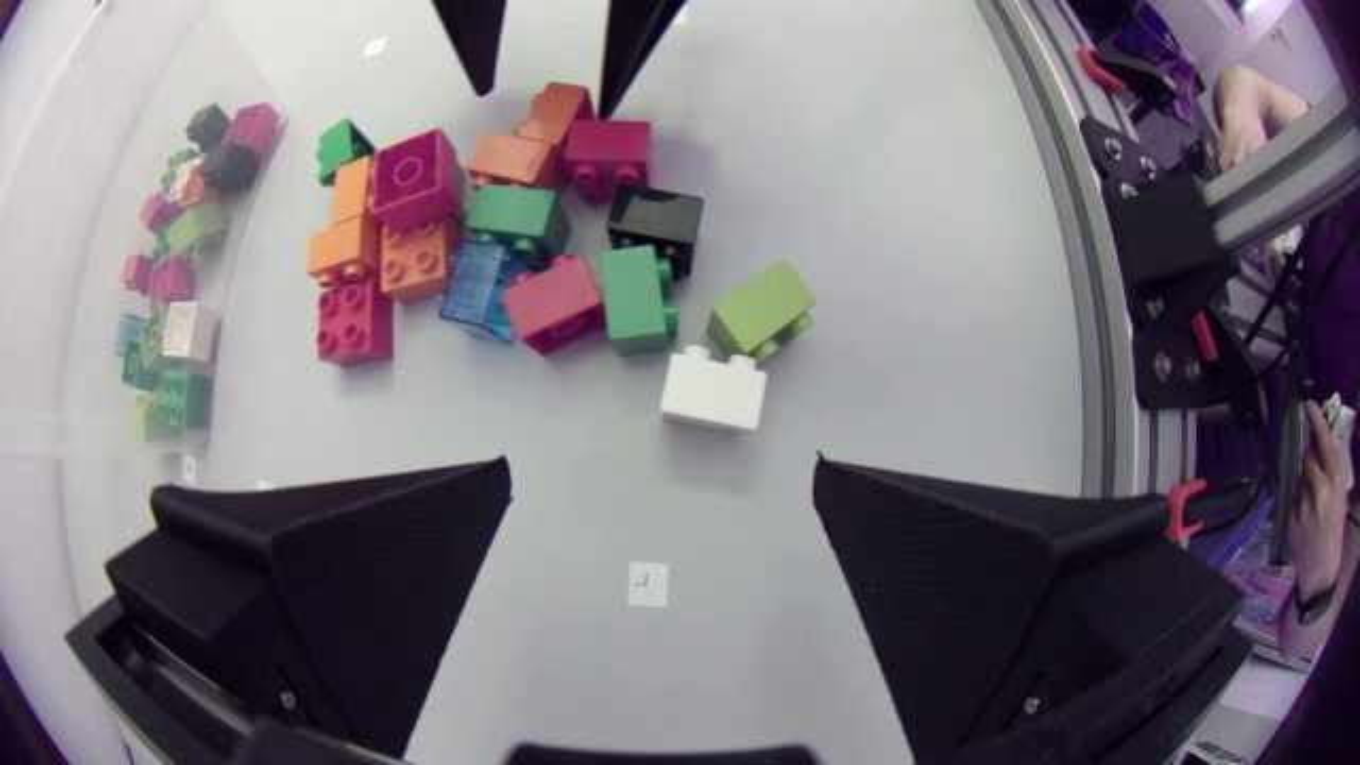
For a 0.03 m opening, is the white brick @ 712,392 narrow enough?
yes
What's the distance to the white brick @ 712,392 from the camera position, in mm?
About 153 mm from the camera.
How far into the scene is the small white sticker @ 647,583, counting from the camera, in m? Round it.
The small white sticker @ 647,583 sits about 0.17 m away.
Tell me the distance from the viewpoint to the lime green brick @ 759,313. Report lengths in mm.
Roughly 157 mm.
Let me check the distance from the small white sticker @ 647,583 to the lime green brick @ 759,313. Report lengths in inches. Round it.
4 in or so.
